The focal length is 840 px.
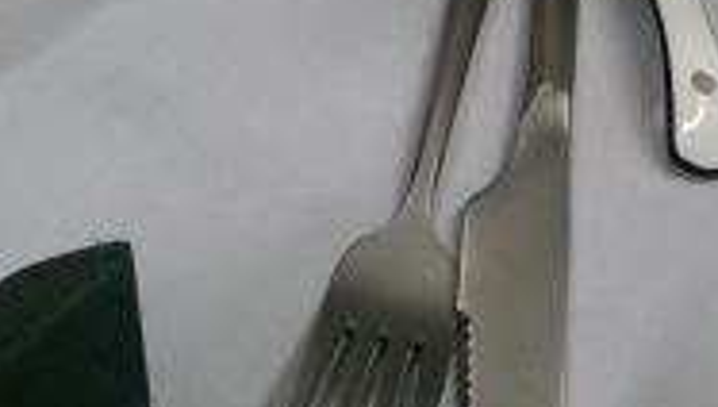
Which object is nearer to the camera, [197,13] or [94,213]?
[94,213]

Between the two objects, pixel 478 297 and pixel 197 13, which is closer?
pixel 478 297

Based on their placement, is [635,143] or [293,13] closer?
[635,143]

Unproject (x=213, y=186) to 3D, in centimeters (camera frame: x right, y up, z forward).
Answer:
(-2.8, 0.3, 16.7)

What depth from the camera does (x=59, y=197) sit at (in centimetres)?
16.3

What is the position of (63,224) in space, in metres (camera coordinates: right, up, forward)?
(-0.053, -0.004, 0.159)

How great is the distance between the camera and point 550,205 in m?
0.17

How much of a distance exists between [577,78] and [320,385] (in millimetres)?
99

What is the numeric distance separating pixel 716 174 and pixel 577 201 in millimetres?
34

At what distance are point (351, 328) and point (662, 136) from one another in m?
0.09

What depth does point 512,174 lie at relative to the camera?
169mm

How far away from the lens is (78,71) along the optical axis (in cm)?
18.5

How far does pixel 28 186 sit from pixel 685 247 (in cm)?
12.8

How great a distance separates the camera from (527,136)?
6.92 inches

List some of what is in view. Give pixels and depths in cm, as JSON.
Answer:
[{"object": "serrated knife", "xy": [520, 393], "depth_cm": 13.8}, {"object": "steel fork", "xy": [397, 278], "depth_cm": 15.2}]

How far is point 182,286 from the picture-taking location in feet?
0.50

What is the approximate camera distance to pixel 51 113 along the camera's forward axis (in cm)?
17.7

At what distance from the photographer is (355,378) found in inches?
5.53
